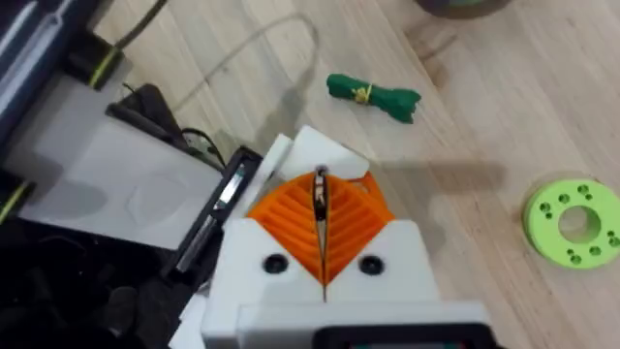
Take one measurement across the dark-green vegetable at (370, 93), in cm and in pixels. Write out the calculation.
True span ≈ 9.9 cm
Edge pixels: (327, 79), (416, 109)
Span in the image = sqrt((416 - 327)^2 + (109 - 79)^2) = 94 px
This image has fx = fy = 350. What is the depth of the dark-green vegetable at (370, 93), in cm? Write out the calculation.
Depth = focal length * true span / span in the image = 350 * 9.9 / 94 = 36.9 cm
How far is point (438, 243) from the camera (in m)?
0.39
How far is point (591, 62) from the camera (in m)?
0.36
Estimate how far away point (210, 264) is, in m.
0.23
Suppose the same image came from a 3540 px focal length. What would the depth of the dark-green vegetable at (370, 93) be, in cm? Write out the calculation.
Depth = focal length * true span / span in the image = 3540 * 9.9 / 94 = 372.8 cm
